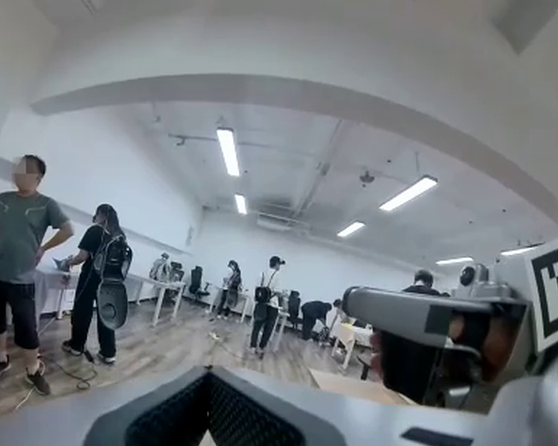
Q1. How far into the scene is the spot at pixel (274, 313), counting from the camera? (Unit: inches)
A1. 137.5 inches or so.

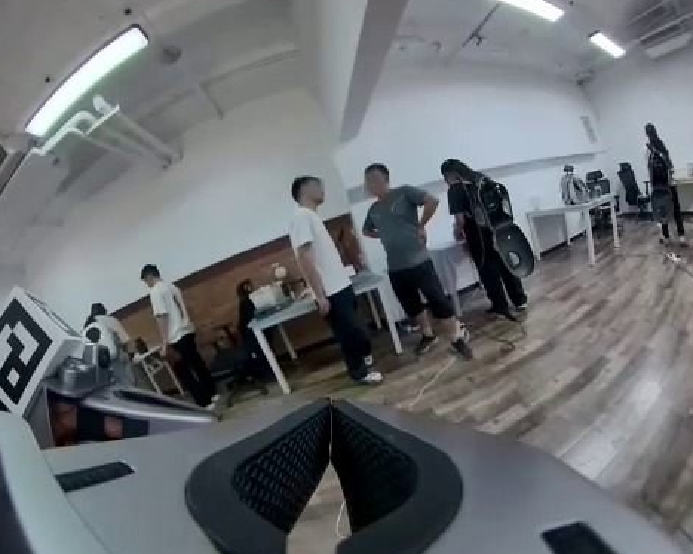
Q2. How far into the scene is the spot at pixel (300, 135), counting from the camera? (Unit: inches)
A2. 81.7 inches or so.

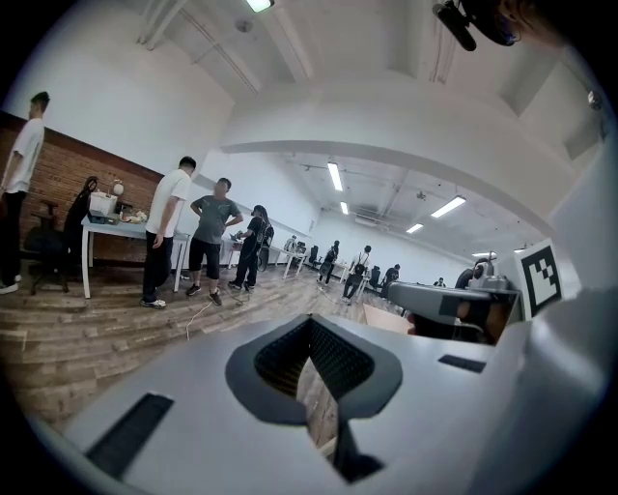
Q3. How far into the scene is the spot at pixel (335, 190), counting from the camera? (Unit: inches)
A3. 190.3 inches or so.

